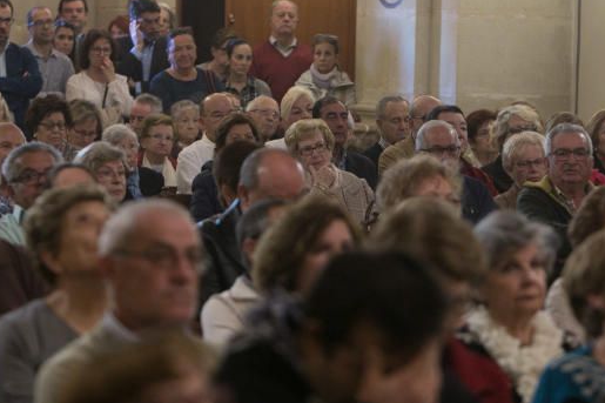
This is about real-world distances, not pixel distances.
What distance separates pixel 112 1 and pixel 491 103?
18.3 ft

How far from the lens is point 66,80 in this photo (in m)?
17.3

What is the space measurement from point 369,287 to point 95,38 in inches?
485

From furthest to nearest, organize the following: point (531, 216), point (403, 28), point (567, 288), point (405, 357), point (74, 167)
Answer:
point (403, 28), point (531, 216), point (74, 167), point (567, 288), point (405, 357)

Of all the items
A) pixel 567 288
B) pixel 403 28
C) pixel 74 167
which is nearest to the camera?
pixel 567 288

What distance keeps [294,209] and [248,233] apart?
51.5 inches

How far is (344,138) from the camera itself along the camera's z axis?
1504 centimetres

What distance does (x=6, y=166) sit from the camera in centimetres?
960

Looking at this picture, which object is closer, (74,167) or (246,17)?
(74,167)

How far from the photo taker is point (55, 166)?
9120 mm

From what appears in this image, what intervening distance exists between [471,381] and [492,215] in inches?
37.1

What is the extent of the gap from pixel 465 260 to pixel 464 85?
13243 mm

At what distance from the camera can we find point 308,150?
1170cm

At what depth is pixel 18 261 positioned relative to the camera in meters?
7.42

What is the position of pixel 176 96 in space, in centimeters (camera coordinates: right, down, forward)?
(-73, -61, 1649)

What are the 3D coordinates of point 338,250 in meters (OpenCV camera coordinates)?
(0.08, 0.10, 5.89)

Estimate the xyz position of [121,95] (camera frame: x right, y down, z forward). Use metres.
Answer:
(-1.05, -0.62, 16.49)

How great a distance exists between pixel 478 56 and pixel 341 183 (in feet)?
24.4

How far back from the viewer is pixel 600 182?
1233cm

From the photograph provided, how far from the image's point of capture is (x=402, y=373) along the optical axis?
14.5 ft

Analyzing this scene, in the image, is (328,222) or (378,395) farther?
(328,222)

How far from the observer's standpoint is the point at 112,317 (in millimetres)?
5583
